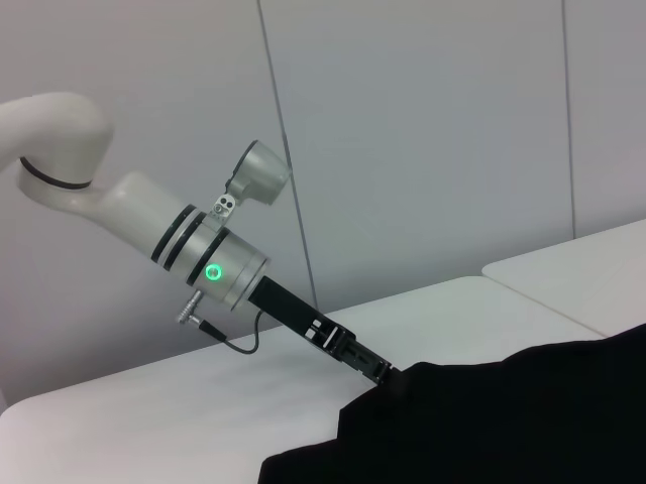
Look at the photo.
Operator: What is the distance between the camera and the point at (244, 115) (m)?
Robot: Roughly 0.747 m.
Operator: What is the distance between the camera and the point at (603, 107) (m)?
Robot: Roughly 0.844 m.
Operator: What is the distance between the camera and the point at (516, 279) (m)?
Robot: Roughly 0.763 m.
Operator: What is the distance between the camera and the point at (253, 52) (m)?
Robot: Roughly 0.728 m.
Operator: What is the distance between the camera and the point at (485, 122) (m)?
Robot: Roughly 0.814 m.
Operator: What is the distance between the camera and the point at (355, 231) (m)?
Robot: Roughly 0.822 m.
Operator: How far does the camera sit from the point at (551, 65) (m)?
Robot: Roughly 0.809 m from the viewpoint.
